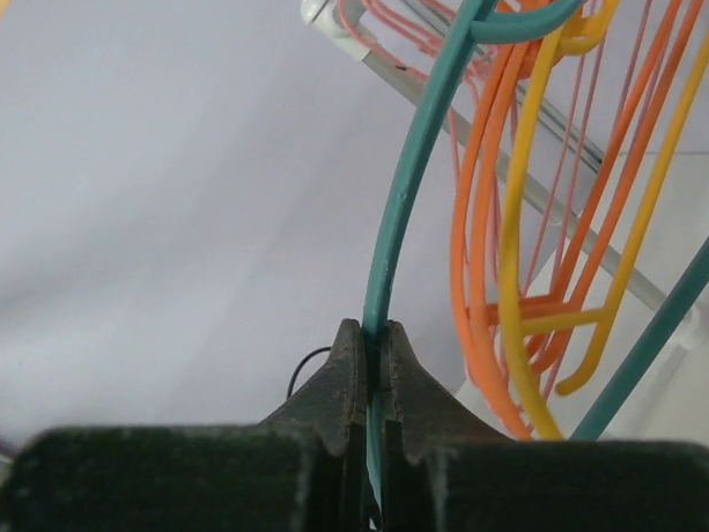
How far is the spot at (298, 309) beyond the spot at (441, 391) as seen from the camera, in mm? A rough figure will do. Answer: 839 mm
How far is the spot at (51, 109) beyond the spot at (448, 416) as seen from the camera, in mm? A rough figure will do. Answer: 710 mm
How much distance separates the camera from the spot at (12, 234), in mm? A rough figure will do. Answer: 817 mm
